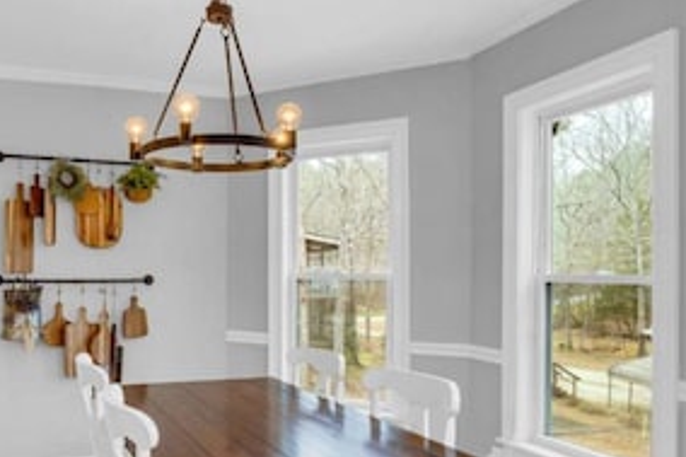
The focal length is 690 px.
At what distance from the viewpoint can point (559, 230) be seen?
11.3ft

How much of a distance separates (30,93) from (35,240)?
881mm

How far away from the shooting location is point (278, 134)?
7.58 feet

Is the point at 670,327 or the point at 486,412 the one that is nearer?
the point at 670,327

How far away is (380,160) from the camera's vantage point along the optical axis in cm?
422

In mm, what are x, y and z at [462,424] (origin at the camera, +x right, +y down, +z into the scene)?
(610, 1059, 3819)

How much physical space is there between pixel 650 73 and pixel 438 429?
5.29 ft

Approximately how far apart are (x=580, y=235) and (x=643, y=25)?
0.89m

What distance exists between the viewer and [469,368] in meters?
3.82

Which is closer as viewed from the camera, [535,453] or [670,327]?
[670,327]

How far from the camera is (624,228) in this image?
3129 millimetres

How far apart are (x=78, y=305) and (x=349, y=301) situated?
165cm

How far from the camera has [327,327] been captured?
4261mm

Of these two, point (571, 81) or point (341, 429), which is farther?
point (571, 81)

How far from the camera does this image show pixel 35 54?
3618 millimetres

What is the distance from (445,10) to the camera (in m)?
3.40

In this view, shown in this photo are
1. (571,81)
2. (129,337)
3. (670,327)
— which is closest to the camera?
(670,327)

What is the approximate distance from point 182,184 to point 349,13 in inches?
64.0

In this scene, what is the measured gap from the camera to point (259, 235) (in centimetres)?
441

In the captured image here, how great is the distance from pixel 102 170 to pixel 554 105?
2497mm

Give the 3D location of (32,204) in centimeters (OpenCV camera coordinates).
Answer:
(-180, -15, 375)

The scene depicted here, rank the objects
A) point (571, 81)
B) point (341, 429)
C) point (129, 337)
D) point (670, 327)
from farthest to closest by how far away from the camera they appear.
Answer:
point (129, 337) → point (571, 81) → point (670, 327) → point (341, 429)

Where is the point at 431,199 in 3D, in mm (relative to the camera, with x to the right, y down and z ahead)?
(447, -147, 3973)
